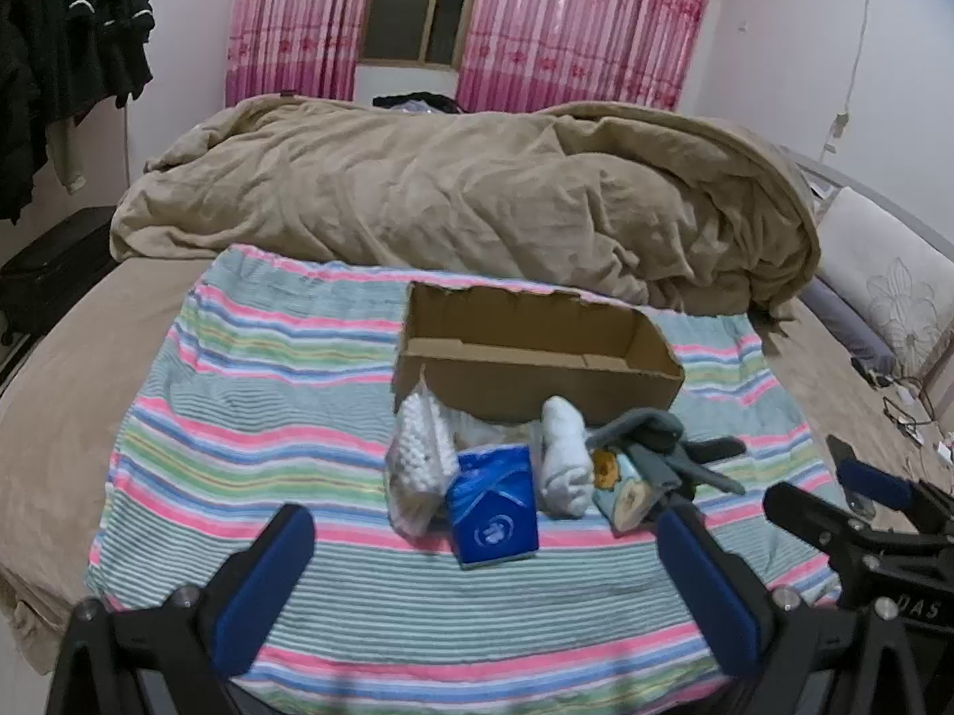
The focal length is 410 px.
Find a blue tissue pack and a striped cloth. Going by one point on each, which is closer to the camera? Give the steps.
Blue tissue pack: pixel (494, 513), depth ≈ 25.6 cm
Striped cloth: pixel (251, 431), depth ≈ 30.9 cm
Comparison: 25.6 < 30.9
Closer: blue tissue pack
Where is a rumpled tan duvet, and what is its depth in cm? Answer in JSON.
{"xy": [459, 182], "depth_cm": 53.0}
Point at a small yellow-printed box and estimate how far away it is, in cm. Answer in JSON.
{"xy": [621, 491], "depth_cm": 29.0}
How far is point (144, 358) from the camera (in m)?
0.352
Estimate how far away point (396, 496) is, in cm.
25.2
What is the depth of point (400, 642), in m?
0.218
